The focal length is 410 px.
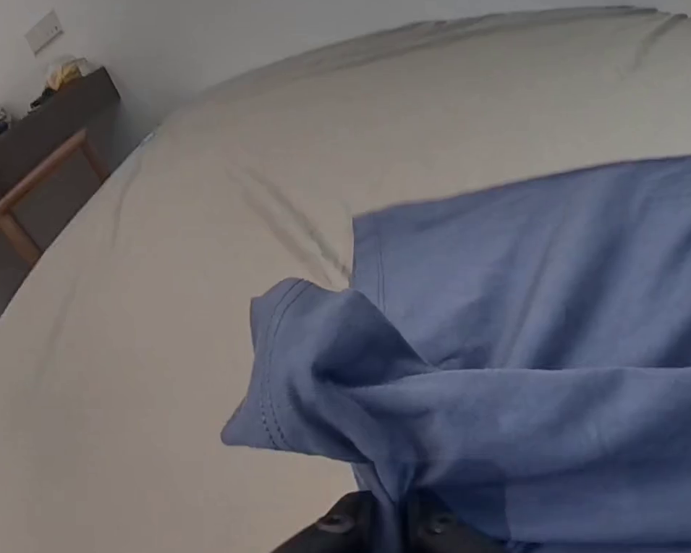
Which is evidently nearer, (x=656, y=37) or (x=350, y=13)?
(x=656, y=37)

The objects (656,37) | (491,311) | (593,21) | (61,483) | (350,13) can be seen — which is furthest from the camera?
(350,13)

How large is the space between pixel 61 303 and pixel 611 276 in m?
0.599

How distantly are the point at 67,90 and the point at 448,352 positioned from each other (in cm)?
137.0

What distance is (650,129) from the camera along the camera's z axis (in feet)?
1.158

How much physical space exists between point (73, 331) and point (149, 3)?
1.137 m

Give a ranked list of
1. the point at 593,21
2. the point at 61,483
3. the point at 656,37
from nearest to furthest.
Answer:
the point at 61,483, the point at 656,37, the point at 593,21

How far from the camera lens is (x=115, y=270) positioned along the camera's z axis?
18.42 inches

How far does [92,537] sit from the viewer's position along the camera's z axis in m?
0.213

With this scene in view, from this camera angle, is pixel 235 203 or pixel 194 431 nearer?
pixel 194 431

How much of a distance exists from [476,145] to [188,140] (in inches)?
24.10

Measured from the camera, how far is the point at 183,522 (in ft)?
0.680

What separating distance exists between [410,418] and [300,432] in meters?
0.033

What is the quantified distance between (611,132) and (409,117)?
255 mm

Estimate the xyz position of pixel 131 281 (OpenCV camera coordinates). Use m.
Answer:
(-0.244, 0.002, 0.431)

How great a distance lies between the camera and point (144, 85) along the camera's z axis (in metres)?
1.213

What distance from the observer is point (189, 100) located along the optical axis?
117.6cm

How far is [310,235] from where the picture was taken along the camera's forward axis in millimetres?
375

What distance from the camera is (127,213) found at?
0.601 m

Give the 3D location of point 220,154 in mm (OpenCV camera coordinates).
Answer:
(-205, -200, 639)

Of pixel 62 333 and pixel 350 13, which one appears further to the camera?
pixel 350 13

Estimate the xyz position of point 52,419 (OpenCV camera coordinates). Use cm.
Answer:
(-28.1, 12.5, 31.1)

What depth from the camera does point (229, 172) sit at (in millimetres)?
563
